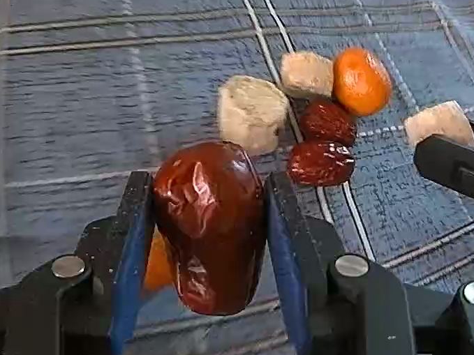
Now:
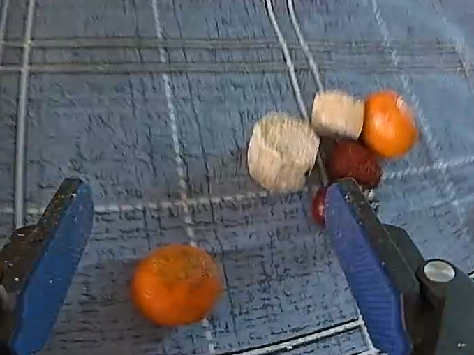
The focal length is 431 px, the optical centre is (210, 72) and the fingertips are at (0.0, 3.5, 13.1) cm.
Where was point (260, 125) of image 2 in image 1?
[226, 87]
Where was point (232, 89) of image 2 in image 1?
[201, 57]
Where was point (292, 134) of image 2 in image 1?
[259, 93]
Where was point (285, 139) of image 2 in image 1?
[252, 99]
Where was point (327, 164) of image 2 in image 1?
[301, 123]
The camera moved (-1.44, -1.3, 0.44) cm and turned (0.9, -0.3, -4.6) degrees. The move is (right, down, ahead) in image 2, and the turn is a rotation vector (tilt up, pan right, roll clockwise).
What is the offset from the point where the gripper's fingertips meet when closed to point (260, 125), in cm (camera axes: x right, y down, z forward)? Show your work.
Match in image 1: (226, 87)
Lens distortion: small
Corrected for the turn = (226, 87) rotated by (-0.9, 0.3, 4.6) degrees = (227, 95)
Shift in x = 227 - 260 = -33 px
Pixels from centre = 227 - 210 = 17 px
Depth = (focal length * move right - pixels from centre * move ahead) / shift = (431 * (-1.44) - 17 * 0.44) / (-33) = (-620.64 - 7.48) / (-33) = -628.12 / (-33) = 19.0 cm
Right of the camera = (x - centre x) * depth / focal length = (260 - 210) * 19.0 / 431 = 2.2 cm
Down from the camera = (y - centre y) * depth / focal length = (125 - 72) * 19.0 / 431 = 2.3 cm
Offset = (right, down, depth) - fingertips = (2.2, 2.3, 19.0) - (0.0, 3.5, 13.1) = (2.2, -1.2, 5.9) cm
Between the fingers? no
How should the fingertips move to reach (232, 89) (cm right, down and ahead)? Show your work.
Match in image 1: (201, 57)
Lens distortion: small
Corrected for the turn = (201, 57) rotated by (-0.9, 0.3, 4.6) degrees = (204, 63)
Shift in x = 204 - 232 = -28 px
Pixels from centre = 204 - 210 = -6 px
Depth = (focal length * move right - pixels from centre * move ahead) / shift = (431 * (-1.44) - (-6) * 0.44) / (-28) = (-620.64 - (-2.64)) / (-28) = -618 / (-28) = 22.1 cm
Right of the camera = (x - centre x) * depth / focal length = (232 - 210) * 22.1 / 431 = 1.1 cm
Down from the camera = (y - centre y) * depth / focal length = (89 - 72) * 22.1 / 431 = 0.9 cm
Offset = (right, down, depth) - fingertips = (1.1, 0.9, 22.1) - (0.0, 3.5, 13.1) = (1.1, -2.6, 9.0) cm
Between the fingers? no
